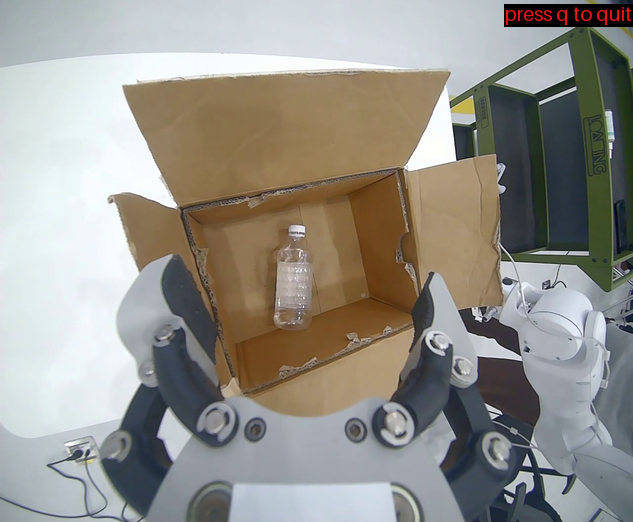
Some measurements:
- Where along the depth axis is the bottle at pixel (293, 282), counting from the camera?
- 38.2cm
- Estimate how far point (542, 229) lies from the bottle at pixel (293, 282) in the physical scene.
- 126.4cm
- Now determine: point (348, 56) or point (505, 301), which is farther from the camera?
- point (348, 56)
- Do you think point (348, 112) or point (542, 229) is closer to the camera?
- point (348, 112)
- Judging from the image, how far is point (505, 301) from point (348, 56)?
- 131.7cm
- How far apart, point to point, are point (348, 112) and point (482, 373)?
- 95.9cm
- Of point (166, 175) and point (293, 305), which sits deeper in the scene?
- point (293, 305)
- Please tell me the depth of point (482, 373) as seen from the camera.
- 79.0cm
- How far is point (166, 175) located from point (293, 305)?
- 25.4cm
